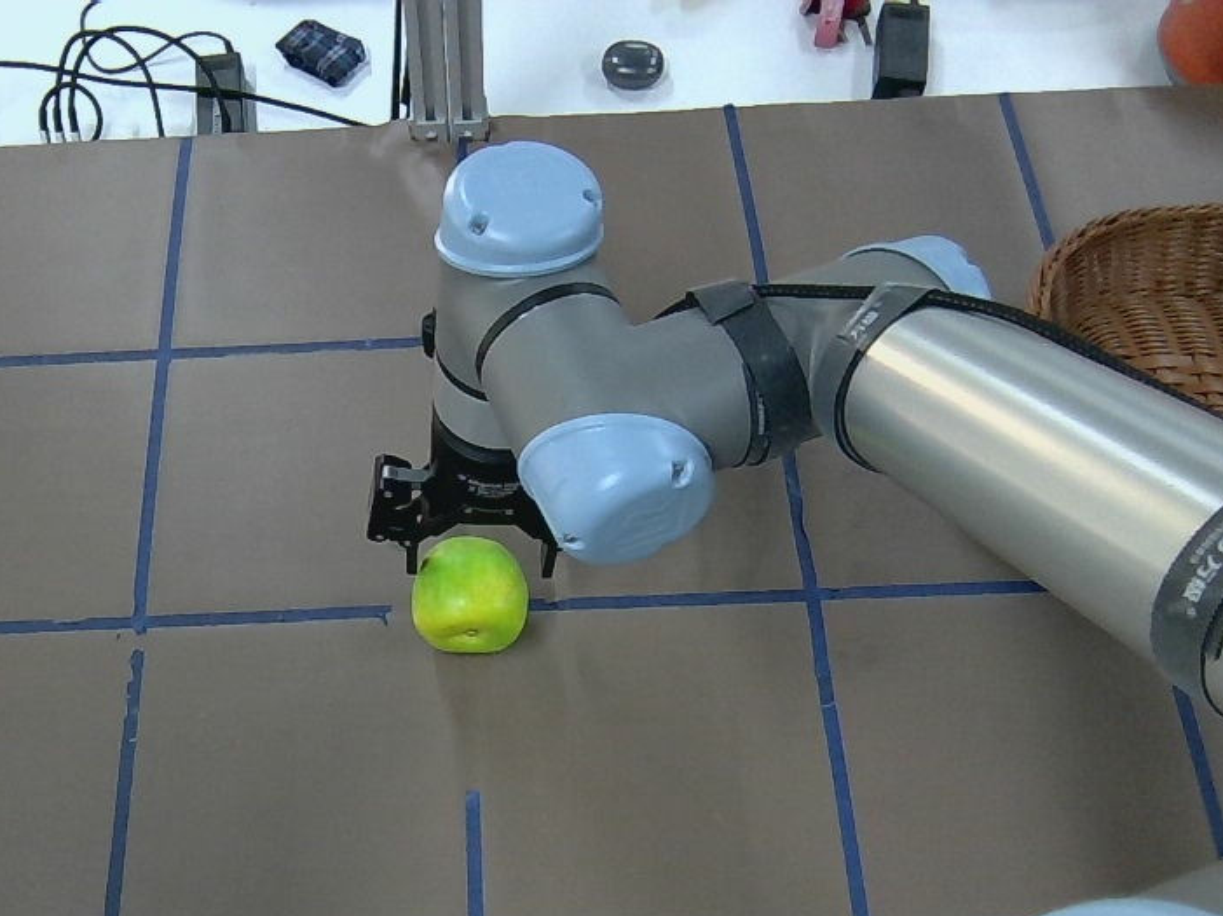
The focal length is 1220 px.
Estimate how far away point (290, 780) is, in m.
0.836
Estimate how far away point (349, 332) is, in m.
0.992
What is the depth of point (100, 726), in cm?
86.5
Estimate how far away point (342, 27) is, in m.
1.233
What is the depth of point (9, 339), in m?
1.008
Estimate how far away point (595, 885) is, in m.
0.797
